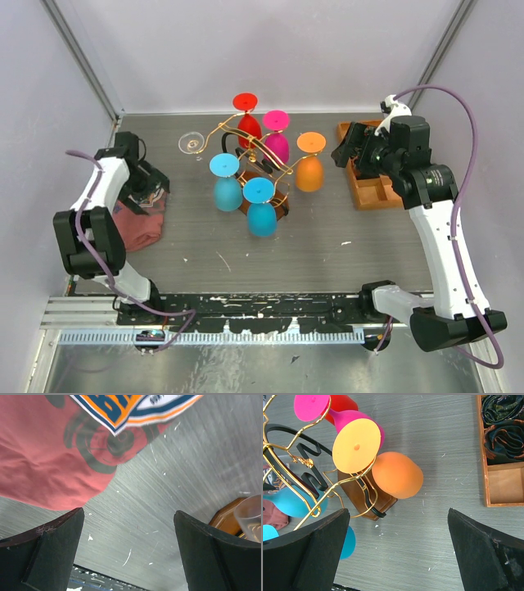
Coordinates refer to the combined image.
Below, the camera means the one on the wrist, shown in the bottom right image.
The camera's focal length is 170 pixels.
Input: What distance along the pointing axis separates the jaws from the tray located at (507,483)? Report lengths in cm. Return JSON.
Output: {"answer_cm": 18.6}
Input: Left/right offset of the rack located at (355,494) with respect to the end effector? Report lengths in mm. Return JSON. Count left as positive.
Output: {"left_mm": 134}
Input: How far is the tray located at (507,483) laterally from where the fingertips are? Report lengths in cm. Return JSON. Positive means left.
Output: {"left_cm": -25.1}
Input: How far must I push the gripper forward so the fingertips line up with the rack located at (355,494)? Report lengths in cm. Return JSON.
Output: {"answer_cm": 24.3}
